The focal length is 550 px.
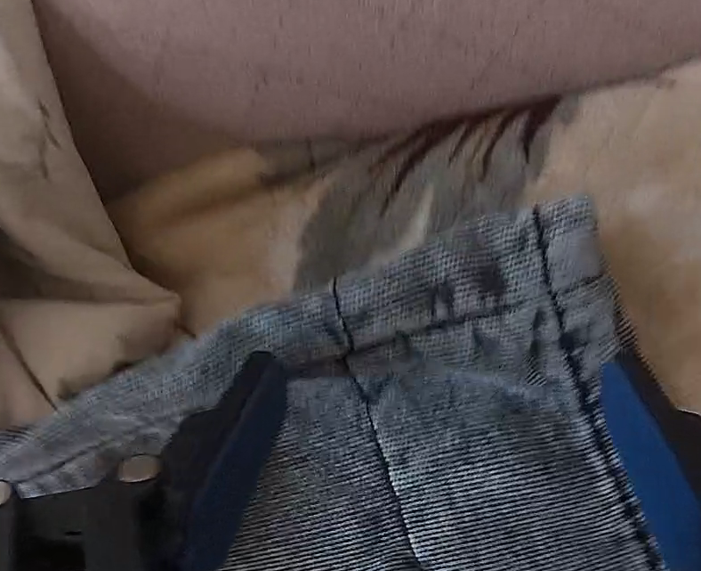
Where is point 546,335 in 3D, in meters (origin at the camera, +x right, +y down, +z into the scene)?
(0.043, 0.012, 0.116)

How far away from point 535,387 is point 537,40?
102mm

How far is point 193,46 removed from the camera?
147mm

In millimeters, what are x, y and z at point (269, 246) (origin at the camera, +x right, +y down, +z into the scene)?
(-27, -13, 180)

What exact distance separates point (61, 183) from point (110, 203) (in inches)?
1.44

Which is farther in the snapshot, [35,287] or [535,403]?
[35,287]

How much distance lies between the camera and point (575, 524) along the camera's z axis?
0.107m

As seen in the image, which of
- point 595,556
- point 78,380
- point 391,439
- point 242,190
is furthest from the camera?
point 242,190

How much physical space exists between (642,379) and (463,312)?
4.3 centimetres

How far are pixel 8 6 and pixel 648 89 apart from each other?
0.672 feet

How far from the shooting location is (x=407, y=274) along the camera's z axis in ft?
0.401

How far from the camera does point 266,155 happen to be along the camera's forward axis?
0.606 feet

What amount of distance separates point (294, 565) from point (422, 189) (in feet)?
0.379

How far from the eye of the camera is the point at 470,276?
11.9 centimetres

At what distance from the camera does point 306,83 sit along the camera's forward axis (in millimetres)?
160

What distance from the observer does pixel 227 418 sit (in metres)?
0.095

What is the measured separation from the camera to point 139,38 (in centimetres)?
14.3

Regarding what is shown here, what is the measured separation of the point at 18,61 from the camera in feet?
0.438

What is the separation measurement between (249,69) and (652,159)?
12.4 centimetres

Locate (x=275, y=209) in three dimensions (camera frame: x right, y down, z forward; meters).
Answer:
(-0.026, -0.025, 0.185)

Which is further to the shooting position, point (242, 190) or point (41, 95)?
point (242, 190)

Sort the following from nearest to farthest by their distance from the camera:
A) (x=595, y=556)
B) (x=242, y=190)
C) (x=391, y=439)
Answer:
(x=595, y=556)
(x=391, y=439)
(x=242, y=190)

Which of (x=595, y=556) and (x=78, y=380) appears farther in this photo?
(x=78, y=380)
